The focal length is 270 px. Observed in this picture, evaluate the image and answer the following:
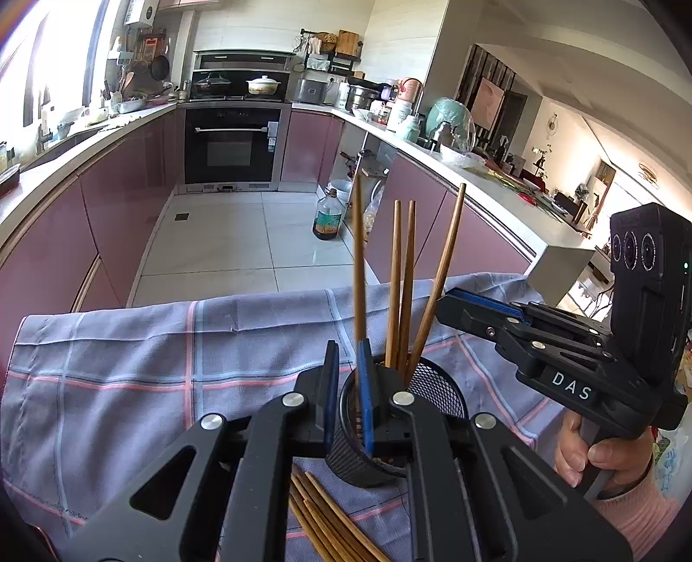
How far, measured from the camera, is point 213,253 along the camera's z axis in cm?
143.5

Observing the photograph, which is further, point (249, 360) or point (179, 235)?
point (179, 235)

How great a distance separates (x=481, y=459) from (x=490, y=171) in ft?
4.59

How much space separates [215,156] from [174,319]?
6.683 ft

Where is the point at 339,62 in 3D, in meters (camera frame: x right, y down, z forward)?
(-0.082, -2.088, 1.922)

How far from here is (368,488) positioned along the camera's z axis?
17.9 cm

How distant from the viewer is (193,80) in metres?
1.50

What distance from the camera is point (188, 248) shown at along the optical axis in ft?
4.62

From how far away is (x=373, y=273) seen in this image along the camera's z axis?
4.879 ft

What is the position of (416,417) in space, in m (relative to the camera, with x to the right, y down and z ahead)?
(0.020, 0.042, 0.071)

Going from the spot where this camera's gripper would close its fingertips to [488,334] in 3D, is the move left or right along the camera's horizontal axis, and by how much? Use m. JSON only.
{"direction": "right", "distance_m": 0.077}

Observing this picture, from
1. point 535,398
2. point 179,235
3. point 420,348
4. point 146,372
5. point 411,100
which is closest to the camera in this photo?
point 420,348

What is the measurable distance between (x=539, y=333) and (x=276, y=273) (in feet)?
4.68

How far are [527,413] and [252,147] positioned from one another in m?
2.24

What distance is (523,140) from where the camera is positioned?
327.9 centimetres

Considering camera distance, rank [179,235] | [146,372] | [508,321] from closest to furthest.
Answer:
[508,321] → [146,372] → [179,235]

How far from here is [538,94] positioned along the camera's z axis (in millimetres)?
2705

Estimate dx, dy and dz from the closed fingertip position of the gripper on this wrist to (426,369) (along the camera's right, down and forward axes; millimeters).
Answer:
(59, 33, 56)

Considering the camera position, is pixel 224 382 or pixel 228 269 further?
pixel 228 269

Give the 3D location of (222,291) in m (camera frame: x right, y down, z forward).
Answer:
(-0.636, 0.060, 1.250)

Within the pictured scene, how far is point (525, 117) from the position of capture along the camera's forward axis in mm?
3010

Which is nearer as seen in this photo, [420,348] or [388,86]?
[420,348]

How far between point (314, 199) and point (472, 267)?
1713 mm

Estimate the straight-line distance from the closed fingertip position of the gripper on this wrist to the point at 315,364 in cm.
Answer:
14.4

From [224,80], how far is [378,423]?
2.39 m

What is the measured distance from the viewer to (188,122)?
1.48 m

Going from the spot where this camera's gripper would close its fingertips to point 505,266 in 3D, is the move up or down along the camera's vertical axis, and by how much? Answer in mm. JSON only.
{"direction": "up", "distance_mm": 75}
